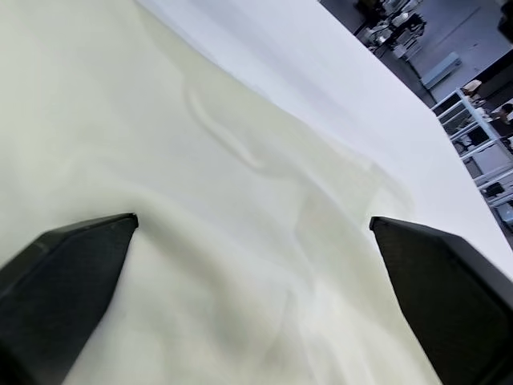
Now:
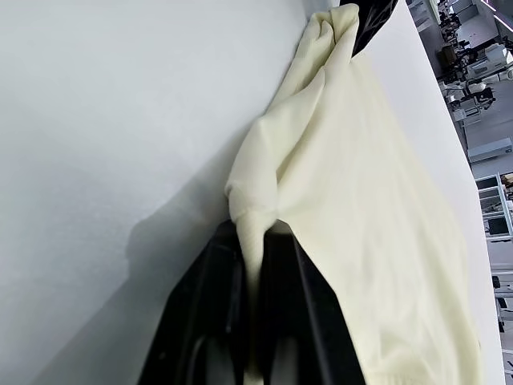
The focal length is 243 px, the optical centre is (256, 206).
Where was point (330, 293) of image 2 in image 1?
on the gripper
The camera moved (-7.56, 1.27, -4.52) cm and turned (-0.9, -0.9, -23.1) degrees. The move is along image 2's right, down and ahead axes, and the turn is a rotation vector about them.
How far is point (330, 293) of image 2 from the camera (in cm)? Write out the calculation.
In image 1: it moves with the camera, so can't triangulate
Depth by eye ≈ 6.3 cm
